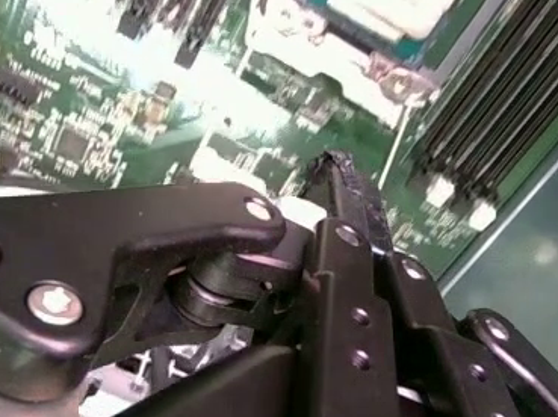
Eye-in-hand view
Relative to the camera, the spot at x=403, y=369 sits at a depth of 11 cm.
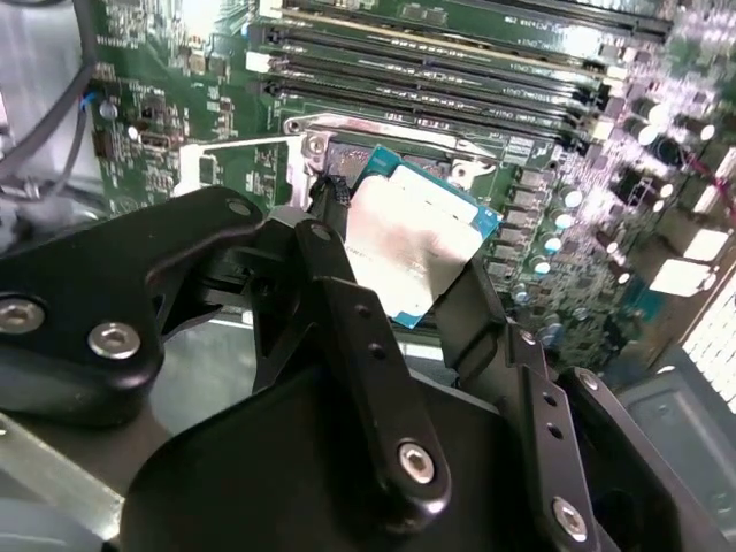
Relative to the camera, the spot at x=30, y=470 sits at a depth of 6 cm.
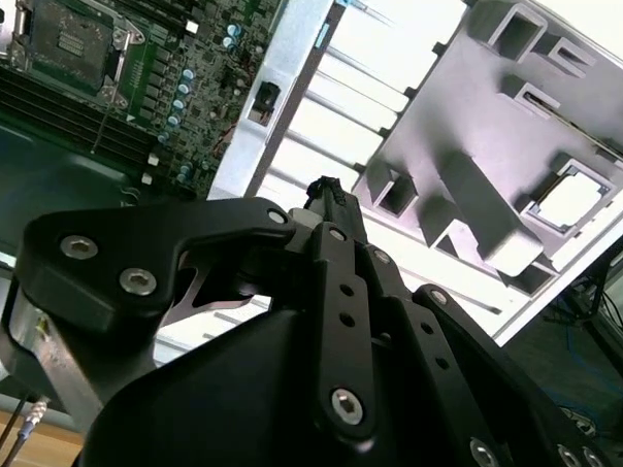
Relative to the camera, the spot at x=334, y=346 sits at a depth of 8 cm.
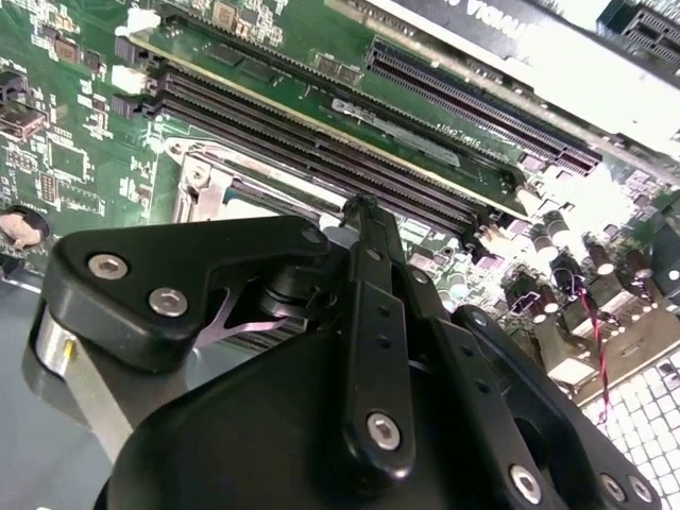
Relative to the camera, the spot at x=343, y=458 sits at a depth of 6 cm.
